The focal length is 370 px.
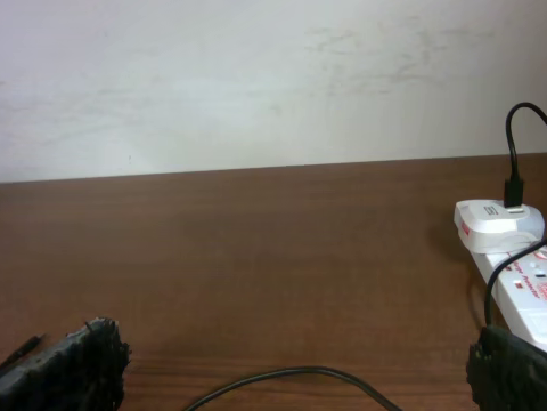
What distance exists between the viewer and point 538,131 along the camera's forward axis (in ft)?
1.833

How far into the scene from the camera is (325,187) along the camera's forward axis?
0.554 meters

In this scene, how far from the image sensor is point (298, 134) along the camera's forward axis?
0.610 meters

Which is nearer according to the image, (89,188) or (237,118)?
(237,118)

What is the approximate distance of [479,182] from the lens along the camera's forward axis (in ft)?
1.678

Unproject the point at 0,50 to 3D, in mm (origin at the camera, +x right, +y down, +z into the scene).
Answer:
(-425, -242, 606)

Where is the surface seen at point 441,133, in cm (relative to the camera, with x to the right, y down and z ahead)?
(27.2, -11.7, 57.8)

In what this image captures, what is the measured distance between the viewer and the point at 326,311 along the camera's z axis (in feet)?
1.100

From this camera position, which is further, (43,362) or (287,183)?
(287,183)

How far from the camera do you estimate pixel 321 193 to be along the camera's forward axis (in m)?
0.540

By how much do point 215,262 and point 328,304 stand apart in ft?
0.475

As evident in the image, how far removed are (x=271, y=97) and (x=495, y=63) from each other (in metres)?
0.338

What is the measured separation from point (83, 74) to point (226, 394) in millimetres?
548

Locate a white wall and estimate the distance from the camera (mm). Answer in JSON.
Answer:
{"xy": [280, 79], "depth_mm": 570}

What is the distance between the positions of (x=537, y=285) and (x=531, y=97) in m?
0.378

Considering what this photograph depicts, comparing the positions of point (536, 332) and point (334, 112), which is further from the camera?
point (334, 112)

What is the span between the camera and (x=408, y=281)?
1.163 ft

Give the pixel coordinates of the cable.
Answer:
(280,372)

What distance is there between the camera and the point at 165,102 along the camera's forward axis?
0.611 m

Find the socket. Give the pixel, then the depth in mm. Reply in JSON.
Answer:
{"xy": [538, 303], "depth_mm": 276}
